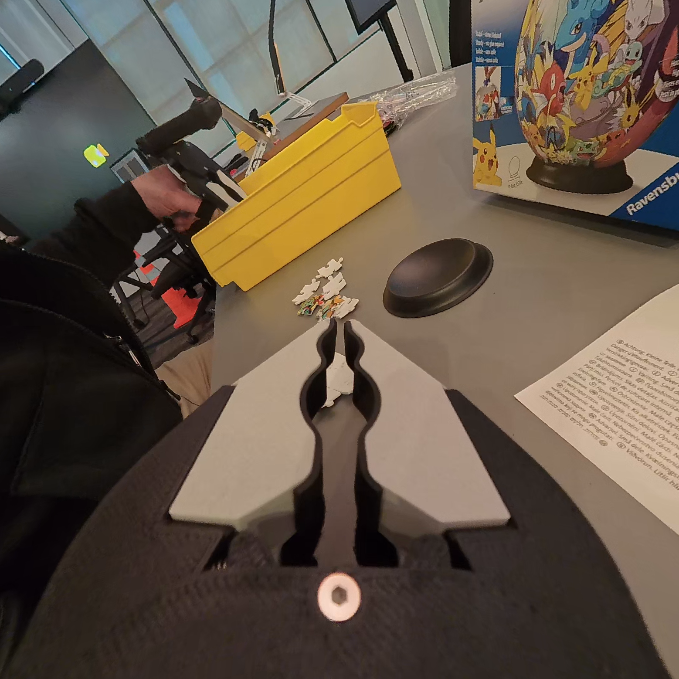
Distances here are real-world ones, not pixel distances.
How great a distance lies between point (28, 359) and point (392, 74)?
5344mm

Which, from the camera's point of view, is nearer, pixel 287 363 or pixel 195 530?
pixel 195 530

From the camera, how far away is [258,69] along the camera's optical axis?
14.032 feet

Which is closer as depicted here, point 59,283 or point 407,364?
point 407,364

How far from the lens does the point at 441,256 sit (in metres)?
0.287

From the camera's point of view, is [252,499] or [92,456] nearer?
[252,499]

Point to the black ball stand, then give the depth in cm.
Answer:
[439, 275], 27.0 cm

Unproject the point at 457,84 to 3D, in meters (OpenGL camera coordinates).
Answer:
(0.240, 0.516, -0.747)

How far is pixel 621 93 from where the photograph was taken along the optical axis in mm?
190

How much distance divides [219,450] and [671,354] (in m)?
0.190

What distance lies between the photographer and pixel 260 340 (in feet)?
1.245

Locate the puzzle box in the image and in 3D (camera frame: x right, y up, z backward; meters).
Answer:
(613, 74), at (0.142, 0.137, -0.192)

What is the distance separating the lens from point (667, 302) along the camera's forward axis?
0.566 feet

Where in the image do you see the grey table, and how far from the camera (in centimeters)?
(531, 309), 21.5 centimeters

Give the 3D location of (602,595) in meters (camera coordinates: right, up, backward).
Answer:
(0.040, -0.039, -0.052)

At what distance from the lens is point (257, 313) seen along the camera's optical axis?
441mm

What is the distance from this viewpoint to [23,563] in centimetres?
19.8

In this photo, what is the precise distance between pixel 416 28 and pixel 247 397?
18.002ft

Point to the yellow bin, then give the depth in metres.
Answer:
[300,196], 0.465 metres

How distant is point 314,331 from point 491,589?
0.286 ft

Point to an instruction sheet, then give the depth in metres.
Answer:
(644, 413), 0.143 metres

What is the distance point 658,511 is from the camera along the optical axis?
0.119 m
